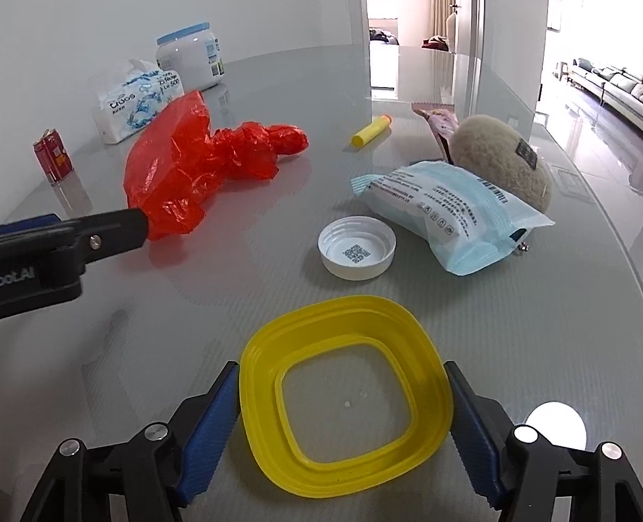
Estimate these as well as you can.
Find a white bottle cap. Give the pixel, then the depth in centimeters.
357,253, 17.7cm

Tell me if point 572,422 is farther away than the fuzzy beige ball. (yes/no)
No

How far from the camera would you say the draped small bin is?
No draped small bin in view, so I can't say.

Compare the depth of point 366,285 and point 261,363; which is closer to the camera?
Point 261,363

Tell me how far it is between the pale blue wipes packet at 449,214 and point 441,282.
3.8cm

